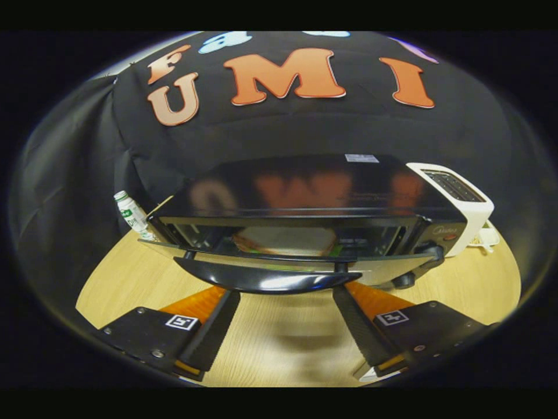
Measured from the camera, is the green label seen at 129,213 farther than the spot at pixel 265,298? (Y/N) Y
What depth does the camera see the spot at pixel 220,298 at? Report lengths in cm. ~10.9 cm
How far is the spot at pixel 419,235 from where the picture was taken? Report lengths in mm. ~144 mm
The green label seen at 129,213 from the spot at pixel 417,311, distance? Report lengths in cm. ~68.8 cm
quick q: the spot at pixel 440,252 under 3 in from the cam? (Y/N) N
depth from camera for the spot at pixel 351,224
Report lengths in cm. ~16.4 cm
